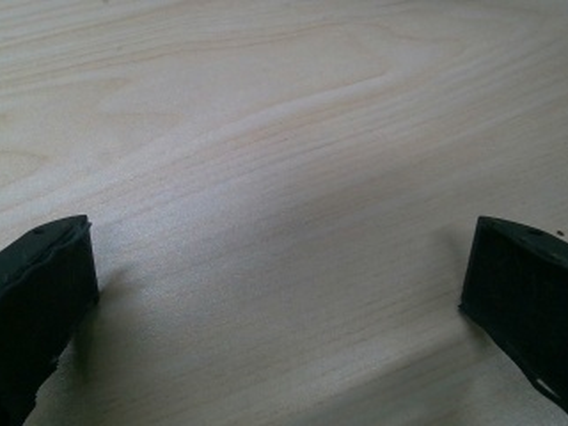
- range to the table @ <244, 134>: 12.3 cm
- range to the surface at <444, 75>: 14.1 cm
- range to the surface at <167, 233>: 10.7 cm
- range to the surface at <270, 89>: 13.1 cm
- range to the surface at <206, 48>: 13.7 cm
